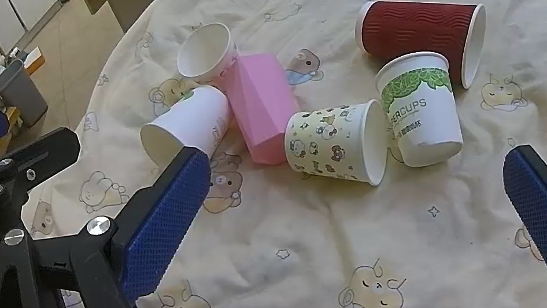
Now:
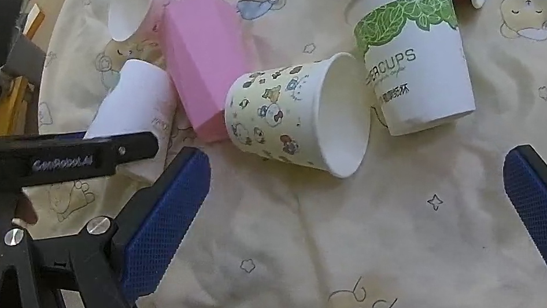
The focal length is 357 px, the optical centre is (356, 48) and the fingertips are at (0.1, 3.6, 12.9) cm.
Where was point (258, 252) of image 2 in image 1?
[292, 243]
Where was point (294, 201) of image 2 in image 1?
[324, 207]
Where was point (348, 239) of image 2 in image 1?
[368, 233]
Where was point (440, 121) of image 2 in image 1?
[439, 152]
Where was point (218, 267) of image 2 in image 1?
[255, 254]
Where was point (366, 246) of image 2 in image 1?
[382, 239]
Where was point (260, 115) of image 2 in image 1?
[317, 133]
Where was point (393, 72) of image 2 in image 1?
[411, 113]
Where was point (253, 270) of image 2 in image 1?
[287, 257]
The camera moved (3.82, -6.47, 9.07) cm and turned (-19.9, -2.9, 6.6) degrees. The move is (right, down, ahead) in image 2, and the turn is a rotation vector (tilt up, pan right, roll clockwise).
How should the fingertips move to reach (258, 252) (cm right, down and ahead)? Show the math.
Match in image 1: (292, 243)
Lens distortion: noticeable, but triangulation still works here
With the camera's turn undone = (292, 243) rotated by (19.9, 2.9, -6.6) degrees = (330, 107)
Parallax in y = 107 - 252 = -145 px
Pixels from centre = 107 - 48 = 59 px
Depth = (focal length · move down - pixels from centre · move ahead) / parallax = (357 · (-6.47) - 59 · 9.07) / (-145) = (-2309.79 - 535.13) / (-145) = -2844.92 / (-145) = 19.6 cm
Right of the camera ≈ -6.3 cm
Down from the camera ≈ 13.1 cm
From the fingertips = (right, down, depth) - fingertips = (-6.3, 13.1, 19.6) - (0.1, 3.6, 12.9) = (-6.4, 9.5, 6.7) cm
Would closing now pinch that exact spot? no
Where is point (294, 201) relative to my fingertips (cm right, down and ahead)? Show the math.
Match in image 1: (324, 207)
Lens distortion: noticeable, but triangulation still works here
With the camera's turn undone = (324, 207) rotated by (19.9, 2.9, -6.6) degrees = (354, 75)
Parallax in y = 75 - 201 = -126 px
Pixels from centre = 75 - 48 = 27 px
Depth = (focal length · move down - pixels from centre · move ahead) / parallax = (357 · (-6.47) - 27 · 9.07) / (-126) = (-2309.79 - 244.89) / (-126) = -2554.68 / (-126) = 20.3 cm
Right of the camera ≈ -3.8 cm
Down from the camera ≈ 9.4 cm
From the fingertips = (right, down, depth) - fingertips = (-3.8, 9.4, 20.3) - (0.1, 3.6, 12.9) = (-3.9, 5.8, 7.4) cm
Would closing now pinch that exact spot? no
